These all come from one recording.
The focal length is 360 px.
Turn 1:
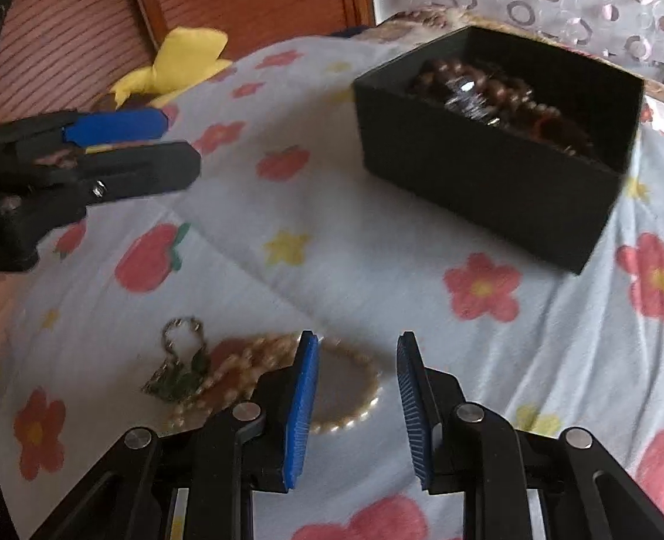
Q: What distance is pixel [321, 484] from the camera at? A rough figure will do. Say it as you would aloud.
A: One hundred eight millimetres
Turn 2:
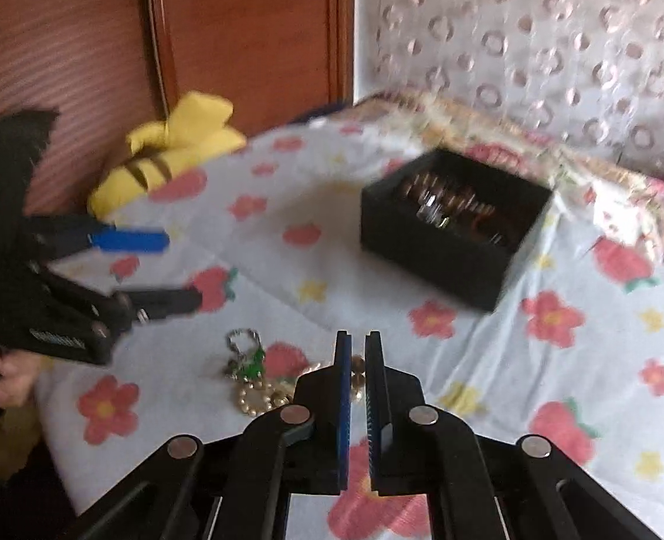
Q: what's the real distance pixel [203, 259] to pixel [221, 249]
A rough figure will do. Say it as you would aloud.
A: Nineteen millimetres
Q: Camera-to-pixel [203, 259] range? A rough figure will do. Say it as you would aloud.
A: Three hundred eight millimetres
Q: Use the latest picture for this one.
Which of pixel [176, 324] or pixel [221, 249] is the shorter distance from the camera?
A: Pixel [176, 324]
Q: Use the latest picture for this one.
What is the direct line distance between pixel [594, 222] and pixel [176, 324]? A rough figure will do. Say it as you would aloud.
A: Nine hundred forty millimetres
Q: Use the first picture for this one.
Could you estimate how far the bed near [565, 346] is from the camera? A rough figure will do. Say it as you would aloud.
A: One hundred seventeen millimetres
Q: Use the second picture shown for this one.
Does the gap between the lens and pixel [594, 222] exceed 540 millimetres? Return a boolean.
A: True
